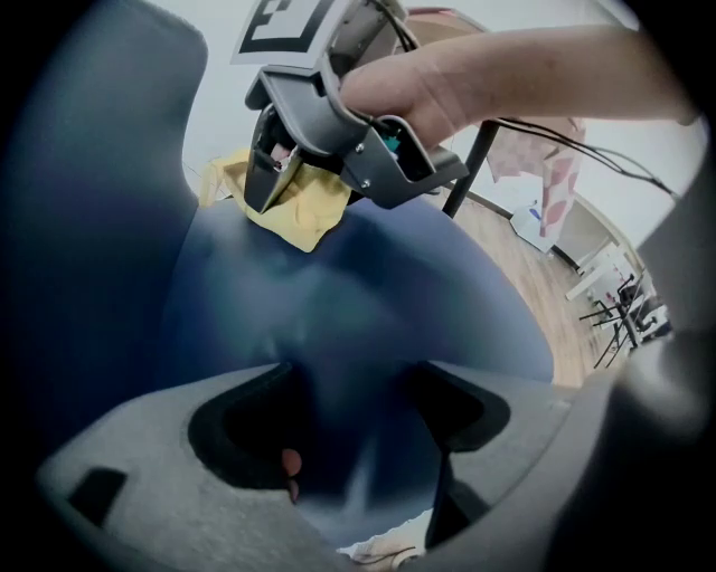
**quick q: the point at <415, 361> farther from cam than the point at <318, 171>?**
no

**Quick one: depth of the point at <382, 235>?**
about 18.1 centimetres

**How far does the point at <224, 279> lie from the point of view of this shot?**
about 12.5 centimetres

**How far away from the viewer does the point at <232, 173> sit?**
about 12.5 centimetres

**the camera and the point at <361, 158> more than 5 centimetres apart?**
yes

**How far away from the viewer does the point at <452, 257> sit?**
about 17.4 centimetres

